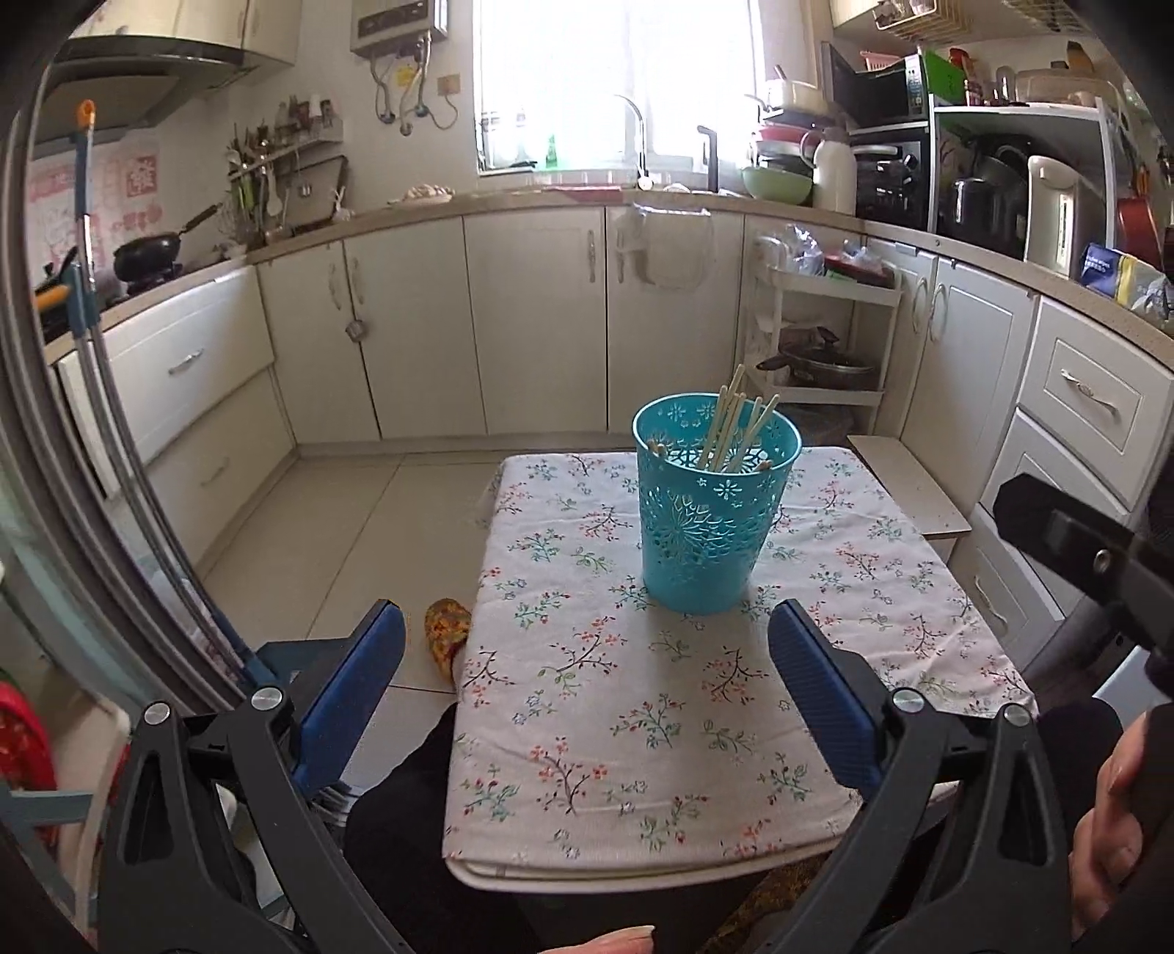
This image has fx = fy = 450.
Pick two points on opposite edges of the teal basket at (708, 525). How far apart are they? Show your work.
Physical size ≈ 10.8 cm
Edges: (639, 507), (781, 497)
Size in pixels = √((781 − 639)² + (507 − 497)²) = 142 px
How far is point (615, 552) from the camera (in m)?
0.442
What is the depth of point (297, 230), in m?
1.248
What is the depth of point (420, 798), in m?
0.276
